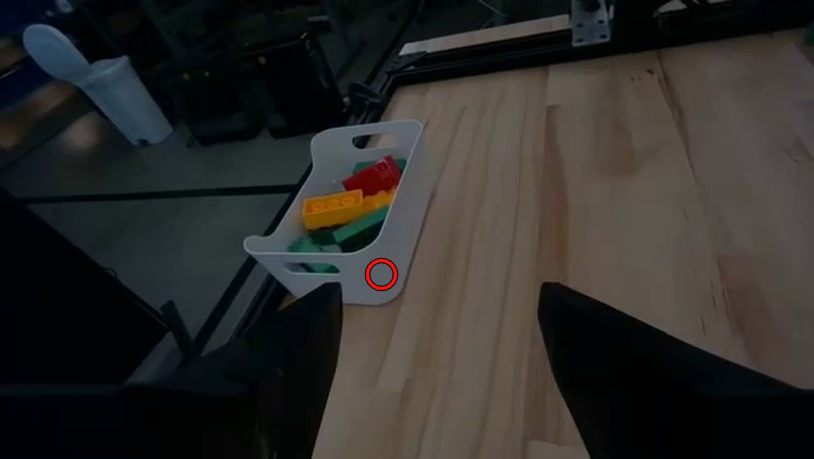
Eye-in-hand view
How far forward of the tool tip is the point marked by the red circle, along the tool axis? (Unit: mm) 233
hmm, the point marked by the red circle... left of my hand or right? left
